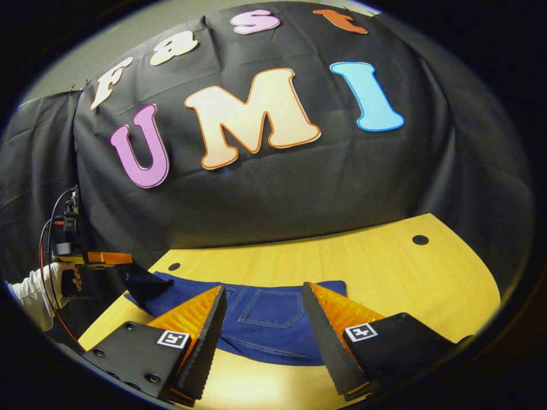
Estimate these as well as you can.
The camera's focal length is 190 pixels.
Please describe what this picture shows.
A gripper with orange and black jaws faces a dark blue denim garment on a light wooden table, with another gripping device at the left and a black cloth backdrop bearing colourful letters that spell "Fast UMI".
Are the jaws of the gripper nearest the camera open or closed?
They are open.
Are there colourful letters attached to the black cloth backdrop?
Yes, there are.
Between pixel [200, 196] and the point at [269, 299], which is at greater depth?
pixel [200, 196]
